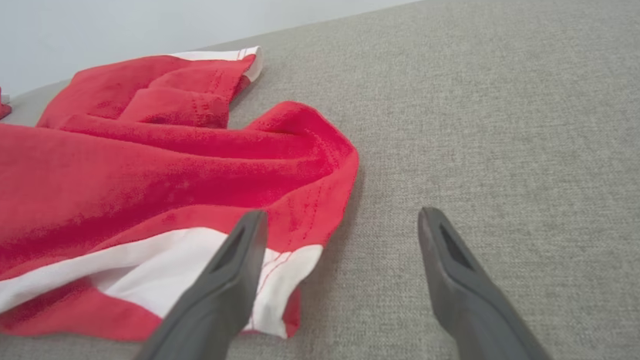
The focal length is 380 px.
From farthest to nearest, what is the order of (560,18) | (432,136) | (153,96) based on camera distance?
(560,18), (153,96), (432,136)

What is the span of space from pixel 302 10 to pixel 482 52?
395 millimetres

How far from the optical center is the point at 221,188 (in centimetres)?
18.2

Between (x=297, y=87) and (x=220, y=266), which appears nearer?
(x=220, y=266)

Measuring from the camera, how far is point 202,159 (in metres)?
0.18

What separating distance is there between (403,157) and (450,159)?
22mm

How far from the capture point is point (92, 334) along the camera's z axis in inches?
6.42

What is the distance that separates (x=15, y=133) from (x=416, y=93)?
0.670 ft

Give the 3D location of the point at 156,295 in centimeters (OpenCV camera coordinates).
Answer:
(-6.6, 4.7, 15.5)

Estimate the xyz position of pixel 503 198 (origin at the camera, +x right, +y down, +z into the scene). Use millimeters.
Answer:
(74, 7, 142)

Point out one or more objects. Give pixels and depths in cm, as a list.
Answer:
- white-trimmed hem [281, 270]: 13.6 cm

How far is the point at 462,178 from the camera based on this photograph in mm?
156

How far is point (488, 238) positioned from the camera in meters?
0.13

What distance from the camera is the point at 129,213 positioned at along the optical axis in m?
0.18

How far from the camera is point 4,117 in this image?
17.82 inches

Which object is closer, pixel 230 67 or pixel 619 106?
pixel 619 106

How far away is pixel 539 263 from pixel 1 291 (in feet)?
0.73

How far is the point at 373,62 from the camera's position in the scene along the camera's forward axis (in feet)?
0.84
